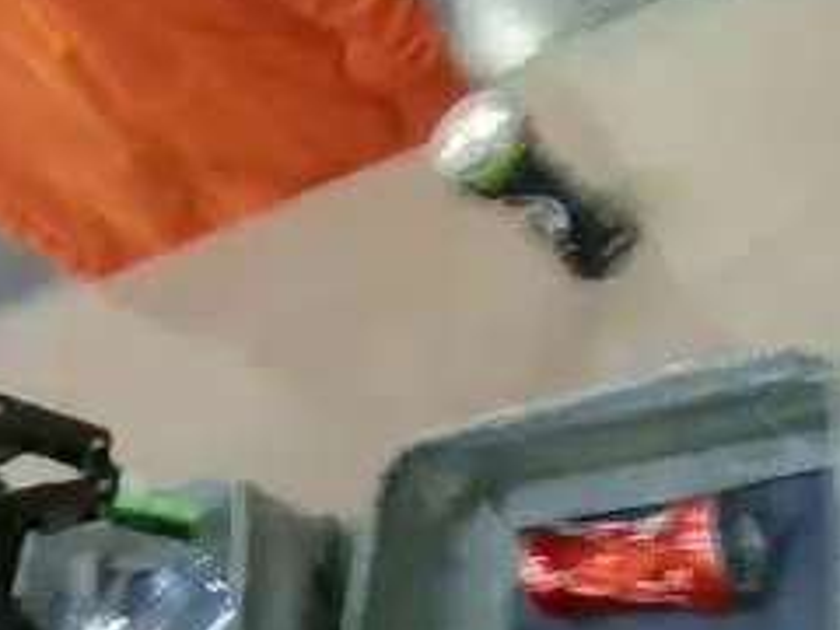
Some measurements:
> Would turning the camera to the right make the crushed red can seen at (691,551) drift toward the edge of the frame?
no
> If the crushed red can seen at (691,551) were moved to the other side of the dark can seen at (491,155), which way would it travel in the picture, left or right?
left
